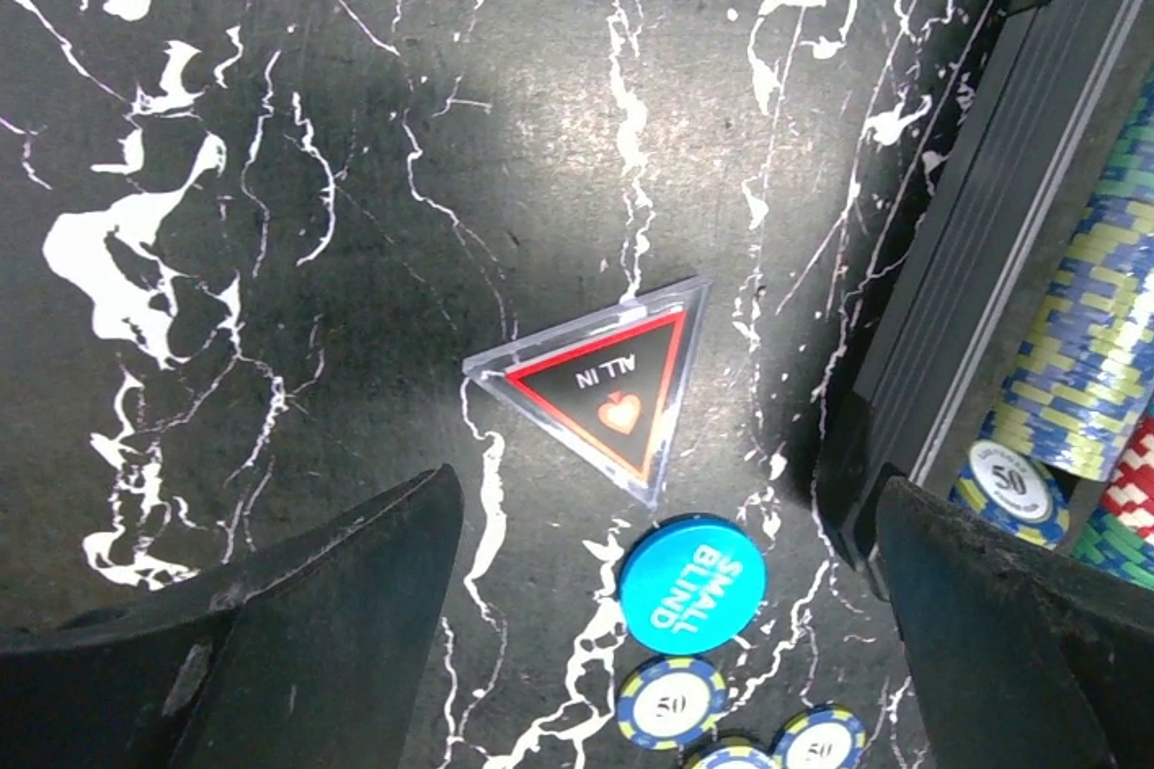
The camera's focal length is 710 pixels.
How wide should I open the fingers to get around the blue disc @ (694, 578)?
0.049 m.
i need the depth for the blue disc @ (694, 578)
0.232 m.
